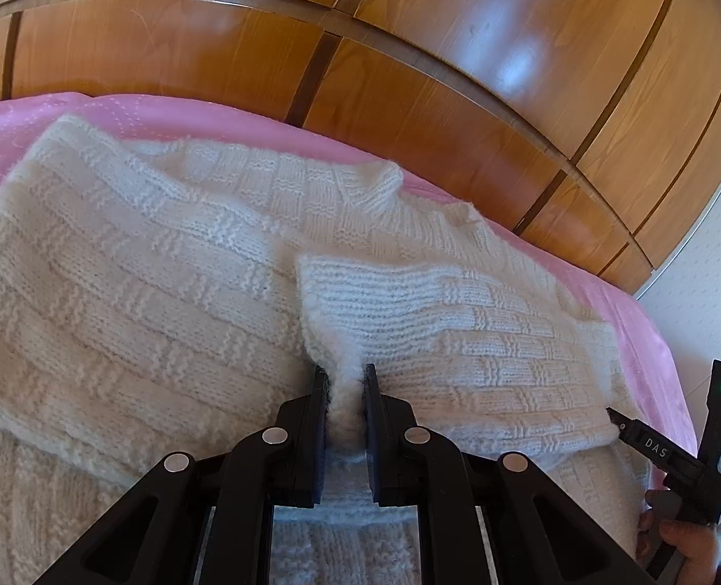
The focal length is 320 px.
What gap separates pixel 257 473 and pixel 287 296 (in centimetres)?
7.1

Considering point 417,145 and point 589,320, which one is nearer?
point 589,320

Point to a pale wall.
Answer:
[718,273]

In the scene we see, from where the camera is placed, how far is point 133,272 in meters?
0.09

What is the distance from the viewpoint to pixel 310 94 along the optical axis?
274 mm

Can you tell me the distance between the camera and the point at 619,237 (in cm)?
55.2

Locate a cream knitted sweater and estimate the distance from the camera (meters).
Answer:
(139, 273), 0.092 meters

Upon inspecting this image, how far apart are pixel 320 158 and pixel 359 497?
24.6cm

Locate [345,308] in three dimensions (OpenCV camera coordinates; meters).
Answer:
(-0.006, 0.006, 0.126)

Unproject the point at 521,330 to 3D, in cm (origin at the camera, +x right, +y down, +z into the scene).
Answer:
(9.7, 2.2, 17.7)

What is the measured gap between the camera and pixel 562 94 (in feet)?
0.99

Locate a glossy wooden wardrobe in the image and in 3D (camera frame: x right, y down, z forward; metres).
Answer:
(397, 30), at (0.040, -0.254, 0.236)

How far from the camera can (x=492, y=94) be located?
0.30 m

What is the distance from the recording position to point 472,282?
0.17 m

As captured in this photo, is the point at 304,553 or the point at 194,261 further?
the point at 194,261

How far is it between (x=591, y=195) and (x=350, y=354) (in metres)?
0.56

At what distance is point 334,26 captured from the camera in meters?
0.22

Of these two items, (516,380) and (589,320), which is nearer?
(516,380)

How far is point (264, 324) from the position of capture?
0.11 metres

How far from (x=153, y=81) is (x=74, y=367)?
11.80 inches
